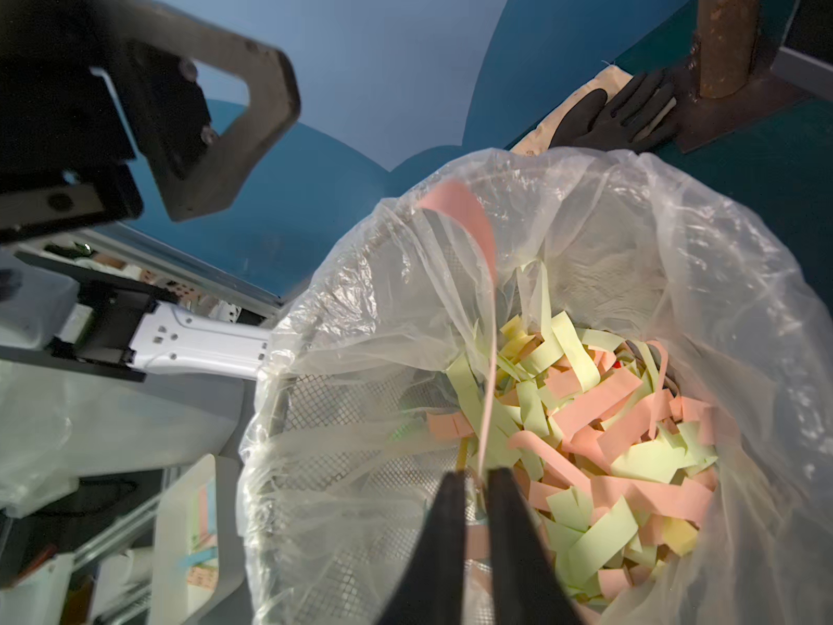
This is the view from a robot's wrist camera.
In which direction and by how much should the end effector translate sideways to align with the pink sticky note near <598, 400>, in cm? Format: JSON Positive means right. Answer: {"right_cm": 10.1}
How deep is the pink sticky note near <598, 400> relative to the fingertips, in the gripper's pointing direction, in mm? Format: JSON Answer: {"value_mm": 151}
